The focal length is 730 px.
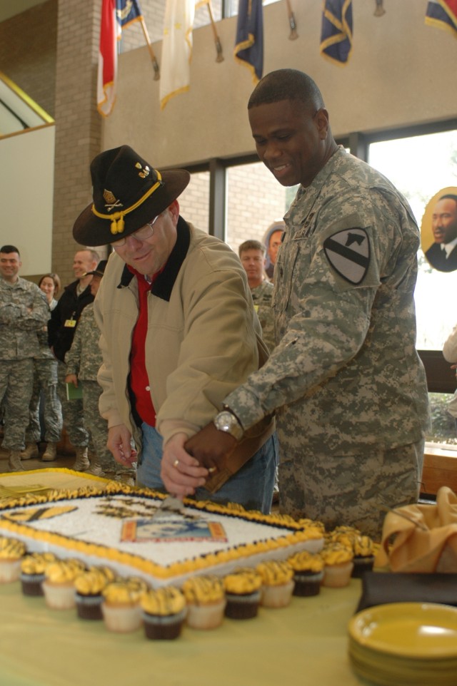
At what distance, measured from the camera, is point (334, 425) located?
65.9 inches

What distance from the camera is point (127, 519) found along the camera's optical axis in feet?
4.56

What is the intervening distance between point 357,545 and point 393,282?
62 cm

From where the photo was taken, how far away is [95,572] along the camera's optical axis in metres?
1.10

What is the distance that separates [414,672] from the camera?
85 centimetres

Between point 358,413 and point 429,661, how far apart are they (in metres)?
0.83

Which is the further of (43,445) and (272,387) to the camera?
(43,445)

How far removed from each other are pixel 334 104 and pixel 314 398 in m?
5.38

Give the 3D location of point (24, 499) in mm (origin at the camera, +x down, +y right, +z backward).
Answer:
(338, -440, -1576)

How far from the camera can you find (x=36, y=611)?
44.0 inches

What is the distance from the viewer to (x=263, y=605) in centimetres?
113

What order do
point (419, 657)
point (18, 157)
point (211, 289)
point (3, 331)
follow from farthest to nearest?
point (18, 157) > point (3, 331) > point (211, 289) > point (419, 657)

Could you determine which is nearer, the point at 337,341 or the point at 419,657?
the point at 419,657

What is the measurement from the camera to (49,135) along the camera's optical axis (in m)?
9.77

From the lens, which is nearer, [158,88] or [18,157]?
[158,88]

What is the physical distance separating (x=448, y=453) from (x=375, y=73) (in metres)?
3.36

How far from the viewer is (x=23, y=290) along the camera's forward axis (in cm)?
675

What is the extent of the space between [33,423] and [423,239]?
4086 millimetres

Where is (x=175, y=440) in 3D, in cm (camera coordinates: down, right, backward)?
(20, -11, -147)

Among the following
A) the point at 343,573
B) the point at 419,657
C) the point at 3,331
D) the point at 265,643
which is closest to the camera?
the point at 419,657

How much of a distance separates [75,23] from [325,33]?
4.51 m

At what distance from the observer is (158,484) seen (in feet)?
6.48

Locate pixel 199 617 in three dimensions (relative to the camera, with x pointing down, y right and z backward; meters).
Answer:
(0.39, -0.04, -1.03)
